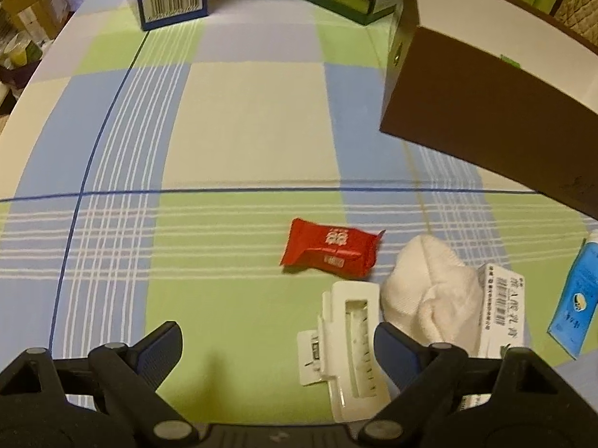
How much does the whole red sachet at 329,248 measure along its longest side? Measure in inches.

2.5

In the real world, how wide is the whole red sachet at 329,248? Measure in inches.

1.3

